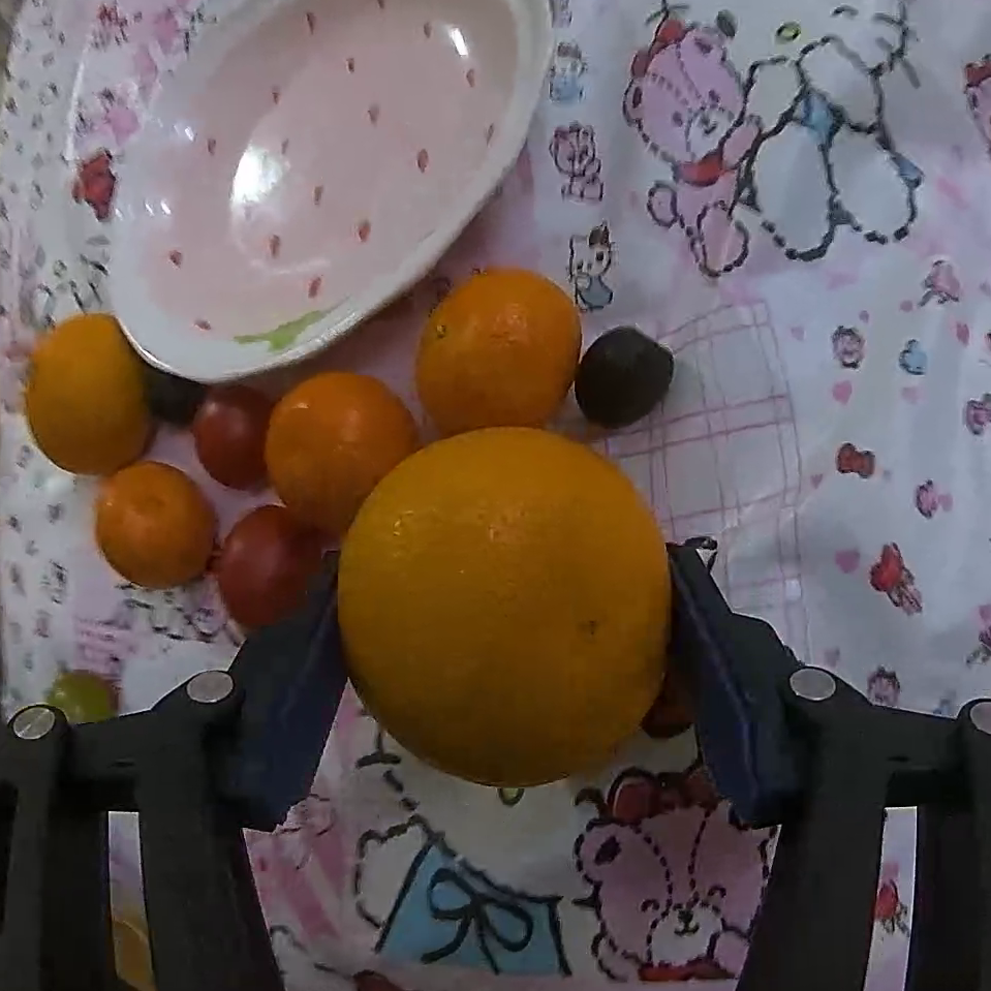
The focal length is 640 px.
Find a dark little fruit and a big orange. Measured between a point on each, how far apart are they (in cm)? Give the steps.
Dark little fruit: pixel (625, 373), depth ≈ 14.6 cm
Big orange: pixel (85, 382), depth ≈ 19.0 cm
Difference in the image plane ≈ 17.8 cm
Depth difference = 19.0 - 14.6 = 4.4 cm
Distance = √(difference in the image plane² + depth difference²) = √(17.8² + 4.4²) = 18.3 cm
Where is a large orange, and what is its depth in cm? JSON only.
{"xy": [504, 569], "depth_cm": 9.0}
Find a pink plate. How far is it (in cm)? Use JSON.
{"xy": [332, 130], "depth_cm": 22.7}
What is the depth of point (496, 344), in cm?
14.4
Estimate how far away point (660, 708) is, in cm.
11.8
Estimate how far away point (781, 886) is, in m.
0.044
